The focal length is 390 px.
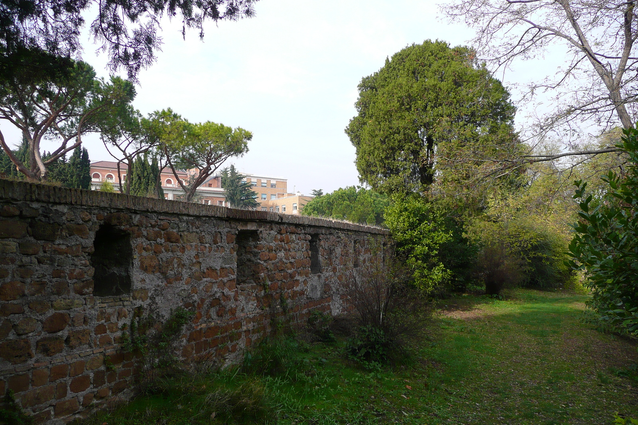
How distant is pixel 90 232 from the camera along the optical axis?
3611 mm

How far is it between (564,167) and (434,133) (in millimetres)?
5981

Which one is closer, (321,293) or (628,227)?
(628,227)

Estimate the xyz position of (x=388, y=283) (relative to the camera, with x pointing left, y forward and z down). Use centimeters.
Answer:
(-115, 647, 117)

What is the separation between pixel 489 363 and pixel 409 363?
5.48ft

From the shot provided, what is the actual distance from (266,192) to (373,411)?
6268 centimetres

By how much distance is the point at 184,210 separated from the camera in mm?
4594

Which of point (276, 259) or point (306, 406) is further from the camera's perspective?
point (276, 259)

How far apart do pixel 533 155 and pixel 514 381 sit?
4.08 m

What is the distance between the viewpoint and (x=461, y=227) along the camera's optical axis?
46.5 ft

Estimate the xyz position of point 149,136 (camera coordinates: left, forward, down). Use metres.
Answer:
(10.01, 23.23, -4.53)

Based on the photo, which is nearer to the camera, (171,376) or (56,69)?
(171,376)

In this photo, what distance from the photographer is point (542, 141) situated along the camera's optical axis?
7.99m

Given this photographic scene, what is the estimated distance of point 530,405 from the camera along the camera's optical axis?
515 cm

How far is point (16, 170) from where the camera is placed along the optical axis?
18875mm

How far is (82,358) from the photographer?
11.4 feet

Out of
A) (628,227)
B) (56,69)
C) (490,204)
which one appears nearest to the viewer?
(628,227)

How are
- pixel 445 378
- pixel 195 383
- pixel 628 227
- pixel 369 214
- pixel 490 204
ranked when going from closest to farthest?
1. pixel 628 227
2. pixel 195 383
3. pixel 445 378
4. pixel 490 204
5. pixel 369 214

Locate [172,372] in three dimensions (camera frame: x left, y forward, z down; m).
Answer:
(1.54, 4.15, 1.69)

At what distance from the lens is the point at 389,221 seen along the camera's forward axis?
11266 millimetres

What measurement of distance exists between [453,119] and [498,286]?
648cm

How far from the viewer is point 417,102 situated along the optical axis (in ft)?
53.1

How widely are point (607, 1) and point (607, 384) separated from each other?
672 centimetres
